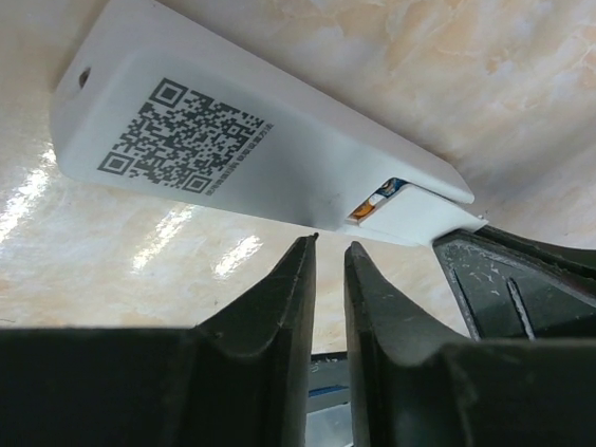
> From where this photo was taken, how far away is the QR label in inches?
3.7
> Is the QR label right of the gripper or left of it?
left
